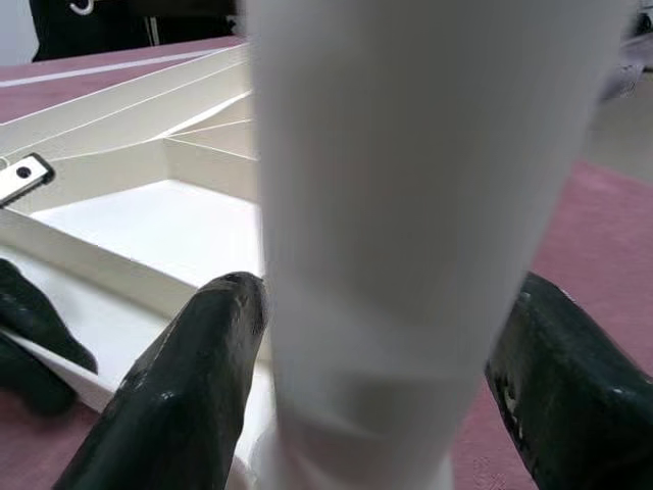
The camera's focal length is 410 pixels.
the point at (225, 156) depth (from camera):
29.3 cm
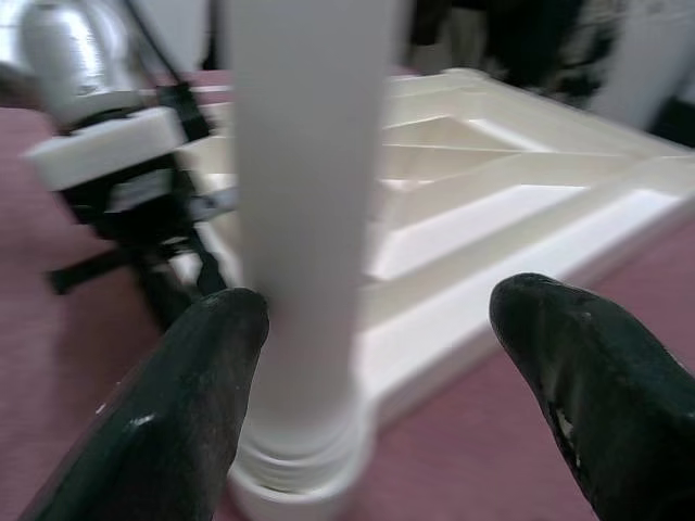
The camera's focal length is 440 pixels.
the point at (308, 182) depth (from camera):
9.6 cm
